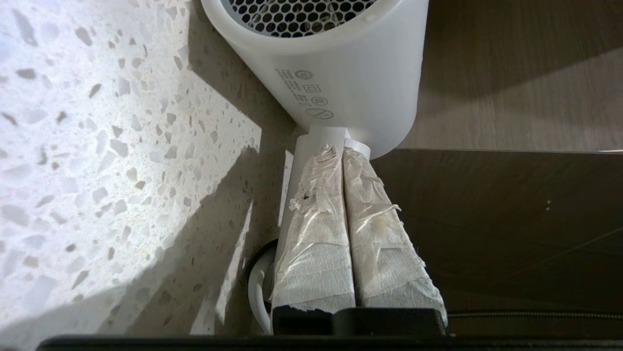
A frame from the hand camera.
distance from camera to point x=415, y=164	26.1 centimeters
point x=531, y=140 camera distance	22.5 centimeters
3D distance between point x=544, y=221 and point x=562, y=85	14.6 centimeters
